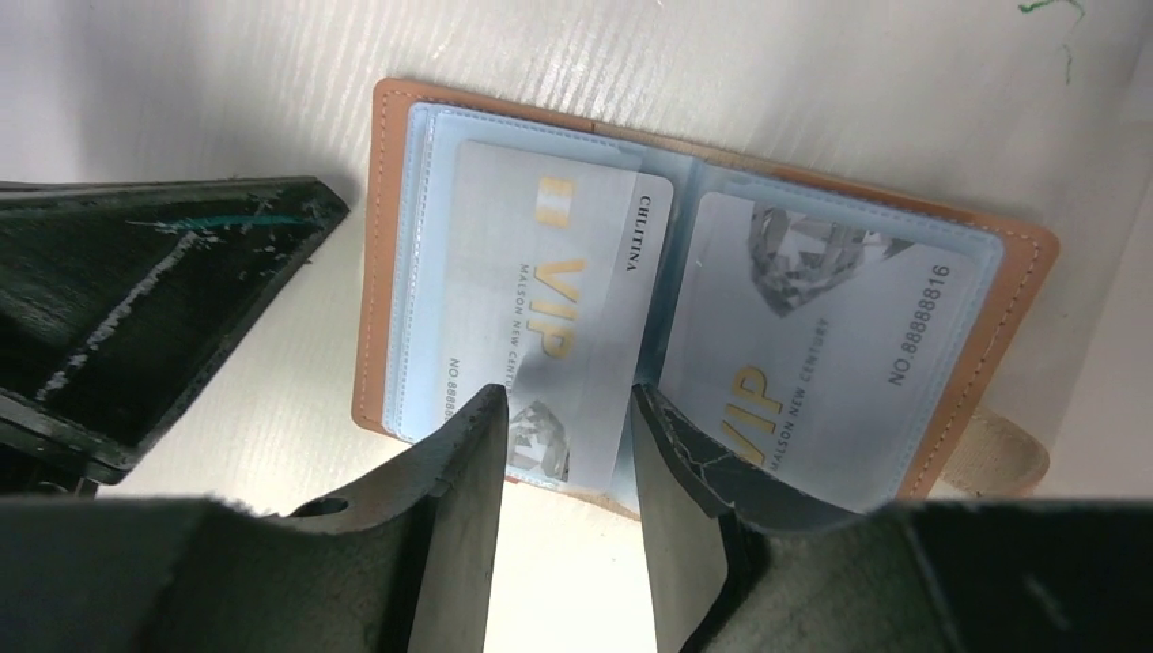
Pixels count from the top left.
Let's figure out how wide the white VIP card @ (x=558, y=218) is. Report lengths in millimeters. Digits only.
52
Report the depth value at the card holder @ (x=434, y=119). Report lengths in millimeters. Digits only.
143
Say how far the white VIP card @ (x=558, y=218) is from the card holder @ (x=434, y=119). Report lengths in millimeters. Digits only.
39
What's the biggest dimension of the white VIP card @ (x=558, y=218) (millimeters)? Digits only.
83
